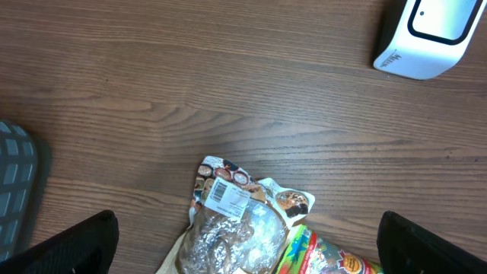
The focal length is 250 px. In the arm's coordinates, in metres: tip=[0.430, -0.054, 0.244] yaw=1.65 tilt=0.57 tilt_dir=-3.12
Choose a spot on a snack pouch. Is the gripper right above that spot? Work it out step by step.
Snack pouch: at (247, 212)
Going straight down, the gripper lands at: (238, 183)
Error right in the picture ≈ 0.012 m
Error up in the picture ≈ -0.035 m
Picture right, in the arm's axes = (cos(yaw), sin(yaw)) = (cos(1.65), sin(1.65)) = (-0.079, 0.997)
Picture up, in the arm's axes = (-sin(yaw), cos(yaw)) = (-0.997, -0.079)
Move = error right * picture right + error up * picture up = 0.012 * (-0.079, 0.997) + (-0.035) * (-0.997, -0.079) = (0.034, 0.015) m
Goal = tip + move = (0.430, -0.054) + (0.034, 0.015) = (0.464, -0.039) m
Distance to move = sqrt(0.034^2 + 0.015^2) = 0.037 m
Lined up (within 0.02 m)? 0.037 >= 0.02, so no
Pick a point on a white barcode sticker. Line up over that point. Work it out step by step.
White barcode sticker: at (227, 200)
Going straight down, the gripper lands at: (238, 183)
Error right in the picture ≈ -0.014 m
Error up in the picture ≈ -0.020 m
Picture right, in the arm's axes = (cos(yaw), sin(yaw)) = (cos(1.65), sin(1.65)) = (-0.079, 0.997)
Picture up, in the arm's axes = (-sin(yaw), cos(yaw)) = (-0.997, -0.079)
Move = error right * picture right + error up * picture up = -0.014 * (-0.079, 0.997) + (-0.020) * (-0.997, -0.079) = (0.021, -0.012) m
Goal = tip + move = (0.430, -0.054) + (0.021, -0.012) = (0.451, -0.066) m
Distance to move = sqrt(0.021^2 + (-0.012)^2) = 0.024 m
Lined up already (within 0.02 m)? 0.024 >= 0.02, so no
